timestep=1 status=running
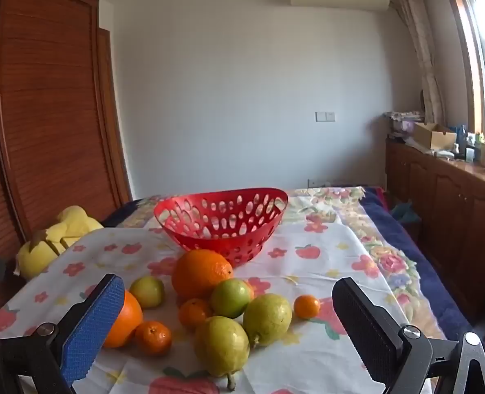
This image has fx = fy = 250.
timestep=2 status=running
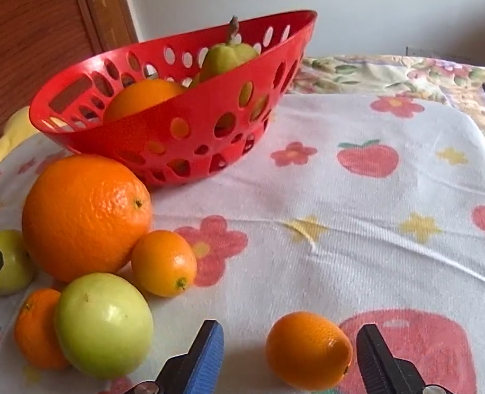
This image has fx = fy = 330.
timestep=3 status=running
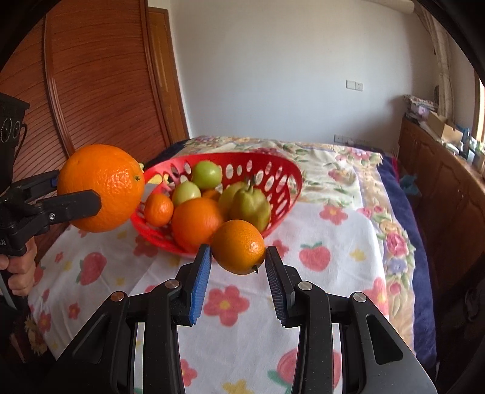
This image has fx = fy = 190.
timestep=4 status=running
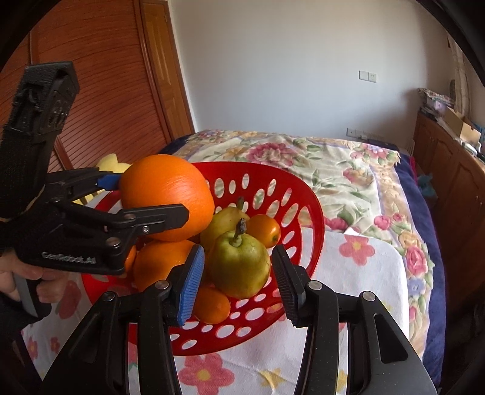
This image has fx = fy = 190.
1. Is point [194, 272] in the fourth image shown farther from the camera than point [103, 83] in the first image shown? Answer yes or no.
No.
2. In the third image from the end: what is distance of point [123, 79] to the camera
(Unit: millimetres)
Approx. 334 millimetres.
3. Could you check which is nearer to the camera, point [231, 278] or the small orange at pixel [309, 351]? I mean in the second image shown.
The small orange at pixel [309, 351].
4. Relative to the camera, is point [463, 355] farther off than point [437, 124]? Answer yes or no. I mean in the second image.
No.
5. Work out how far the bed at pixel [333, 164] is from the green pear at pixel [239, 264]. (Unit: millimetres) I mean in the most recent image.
Approx. 890 millimetres.
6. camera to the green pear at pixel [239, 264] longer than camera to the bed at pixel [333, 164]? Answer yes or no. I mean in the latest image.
No.
